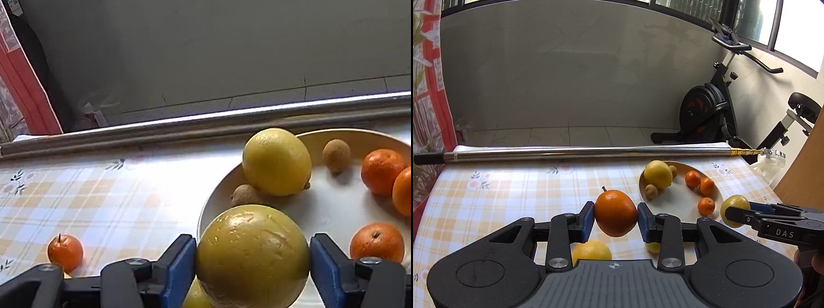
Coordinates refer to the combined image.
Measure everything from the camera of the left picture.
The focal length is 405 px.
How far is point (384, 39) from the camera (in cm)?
134.0
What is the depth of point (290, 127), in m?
0.436
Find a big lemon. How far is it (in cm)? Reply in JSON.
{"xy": [276, 161], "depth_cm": 32.7}
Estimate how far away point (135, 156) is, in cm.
48.0
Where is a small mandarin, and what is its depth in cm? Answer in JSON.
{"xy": [65, 252], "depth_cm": 33.2}
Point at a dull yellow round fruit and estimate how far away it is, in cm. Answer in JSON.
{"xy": [252, 263], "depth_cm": 11.8}
